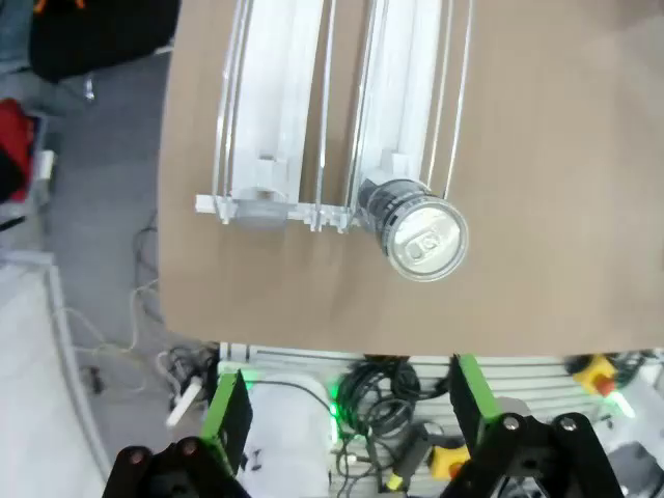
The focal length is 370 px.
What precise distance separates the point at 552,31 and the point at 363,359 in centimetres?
54.2

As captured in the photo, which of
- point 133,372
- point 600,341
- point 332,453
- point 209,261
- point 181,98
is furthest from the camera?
point 133,372

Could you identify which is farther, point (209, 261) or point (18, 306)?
point (18, 306)

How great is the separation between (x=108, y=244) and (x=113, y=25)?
871mm

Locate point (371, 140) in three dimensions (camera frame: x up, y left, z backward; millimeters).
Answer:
(123, -32, -345)

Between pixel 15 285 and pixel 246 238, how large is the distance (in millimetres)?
1433

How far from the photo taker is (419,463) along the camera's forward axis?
0.647 metres

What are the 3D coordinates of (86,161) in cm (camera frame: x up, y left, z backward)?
(40.2, 94.9, -115.1)

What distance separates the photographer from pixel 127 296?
1.349 meters

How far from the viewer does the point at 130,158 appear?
3.845 ft

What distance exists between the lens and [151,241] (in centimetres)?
128.3

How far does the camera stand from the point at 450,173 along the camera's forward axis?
14.55 inches

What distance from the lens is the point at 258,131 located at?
0.331m

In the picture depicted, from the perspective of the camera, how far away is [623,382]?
0.671 m

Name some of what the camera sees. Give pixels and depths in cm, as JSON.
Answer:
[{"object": "white rack", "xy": [280, 105], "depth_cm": 32.4}]

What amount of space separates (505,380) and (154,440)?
1.737m

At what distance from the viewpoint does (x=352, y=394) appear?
58.4 cm

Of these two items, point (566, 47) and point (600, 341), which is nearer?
point (566, 47)
